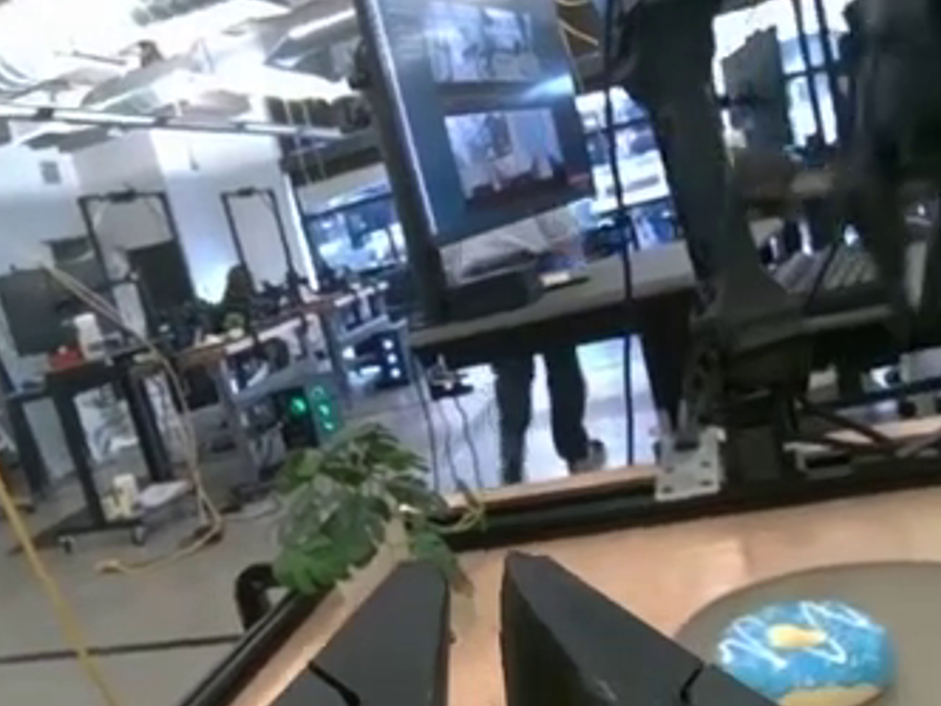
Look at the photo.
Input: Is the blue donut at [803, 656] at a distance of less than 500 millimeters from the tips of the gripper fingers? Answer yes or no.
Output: Yes
